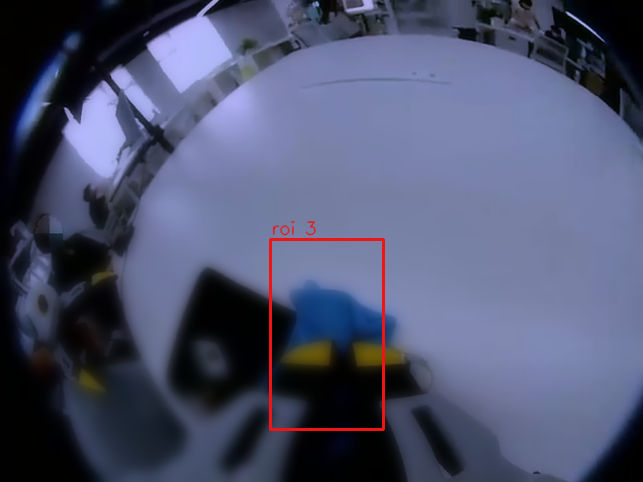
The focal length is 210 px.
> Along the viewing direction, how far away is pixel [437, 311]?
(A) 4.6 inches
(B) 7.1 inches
A
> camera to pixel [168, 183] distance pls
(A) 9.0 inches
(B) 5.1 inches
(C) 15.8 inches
C
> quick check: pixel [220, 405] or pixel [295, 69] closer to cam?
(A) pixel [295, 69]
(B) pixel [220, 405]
B
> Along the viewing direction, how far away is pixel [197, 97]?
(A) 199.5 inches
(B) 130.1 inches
B
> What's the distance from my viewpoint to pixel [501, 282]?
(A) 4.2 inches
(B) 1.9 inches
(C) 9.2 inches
A
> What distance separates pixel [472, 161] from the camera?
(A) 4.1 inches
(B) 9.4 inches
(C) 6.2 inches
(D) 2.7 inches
C
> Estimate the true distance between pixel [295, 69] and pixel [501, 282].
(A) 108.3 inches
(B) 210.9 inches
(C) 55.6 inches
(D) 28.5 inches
D
